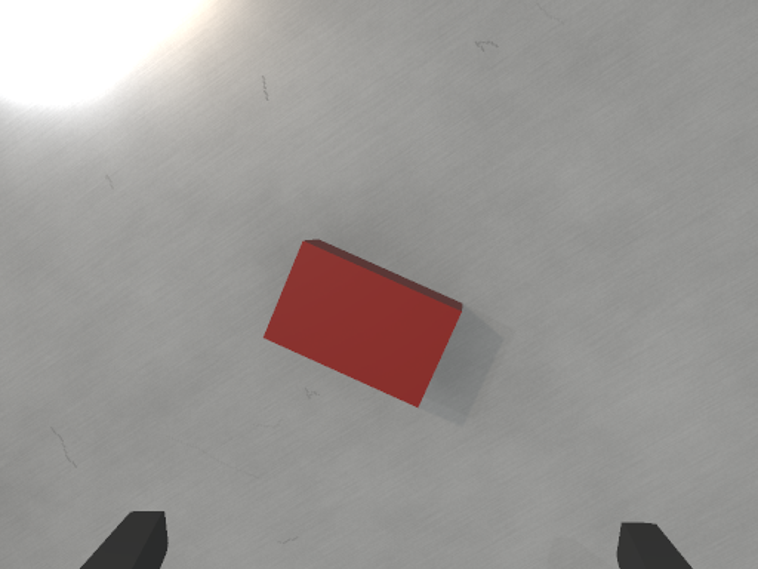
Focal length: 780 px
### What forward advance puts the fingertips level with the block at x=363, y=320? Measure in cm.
~9.4 cm

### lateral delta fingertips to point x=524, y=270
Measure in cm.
Right: 4.0 cm

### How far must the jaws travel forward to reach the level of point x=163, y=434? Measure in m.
~0.112 m

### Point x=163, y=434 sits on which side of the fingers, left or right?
Left

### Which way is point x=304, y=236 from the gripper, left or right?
Left

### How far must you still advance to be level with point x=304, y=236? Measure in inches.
~4.9 in

